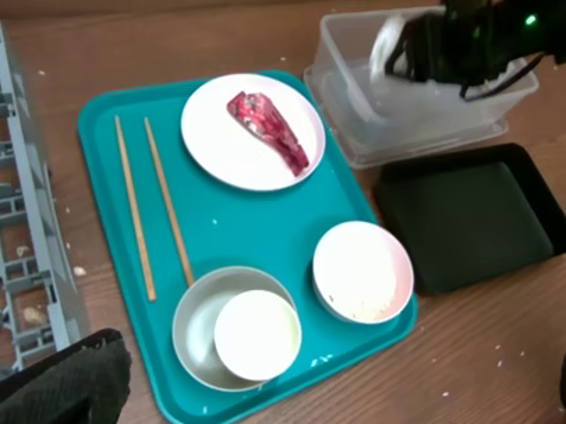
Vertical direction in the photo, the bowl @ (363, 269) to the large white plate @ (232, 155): up.
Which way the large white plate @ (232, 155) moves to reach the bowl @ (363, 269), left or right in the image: right.
